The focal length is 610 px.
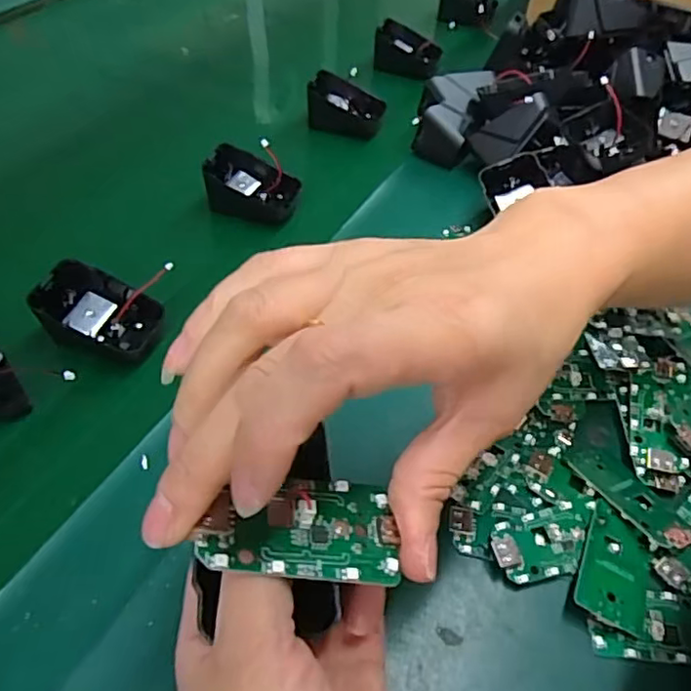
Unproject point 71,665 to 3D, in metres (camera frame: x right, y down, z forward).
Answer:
(-0.114, 0.133, 0.251)

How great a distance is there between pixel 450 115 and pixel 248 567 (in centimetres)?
41.8

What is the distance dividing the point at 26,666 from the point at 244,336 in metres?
0.192

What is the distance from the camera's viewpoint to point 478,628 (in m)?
0.272

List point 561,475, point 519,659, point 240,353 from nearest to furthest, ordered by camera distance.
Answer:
point 240,353
point 519,659
point 561,475

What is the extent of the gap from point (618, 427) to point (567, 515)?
7.0 cm

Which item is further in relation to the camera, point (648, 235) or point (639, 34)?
point (639, 34)

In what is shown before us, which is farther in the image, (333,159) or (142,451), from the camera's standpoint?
(333,159)

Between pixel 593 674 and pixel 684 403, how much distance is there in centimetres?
15.1

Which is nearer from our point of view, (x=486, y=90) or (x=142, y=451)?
(x=142, y=451)

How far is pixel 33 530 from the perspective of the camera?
287mm

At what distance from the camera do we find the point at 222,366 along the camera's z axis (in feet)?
0.533

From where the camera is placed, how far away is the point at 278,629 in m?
0.161

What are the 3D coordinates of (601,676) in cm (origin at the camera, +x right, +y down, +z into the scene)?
(11.1, 14.3, 26.2)

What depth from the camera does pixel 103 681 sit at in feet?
0.814

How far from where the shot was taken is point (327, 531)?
0.584 ft

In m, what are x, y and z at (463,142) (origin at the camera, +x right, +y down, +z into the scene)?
(0.094, -0.162, 0.481)

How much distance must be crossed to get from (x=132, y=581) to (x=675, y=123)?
0.490 meters

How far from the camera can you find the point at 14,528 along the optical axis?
0.290 metres

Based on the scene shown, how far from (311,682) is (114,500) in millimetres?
174

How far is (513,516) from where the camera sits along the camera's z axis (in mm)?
302

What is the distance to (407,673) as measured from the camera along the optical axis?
257 mm

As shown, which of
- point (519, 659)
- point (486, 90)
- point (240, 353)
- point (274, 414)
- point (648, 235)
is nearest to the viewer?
point (274, 414)
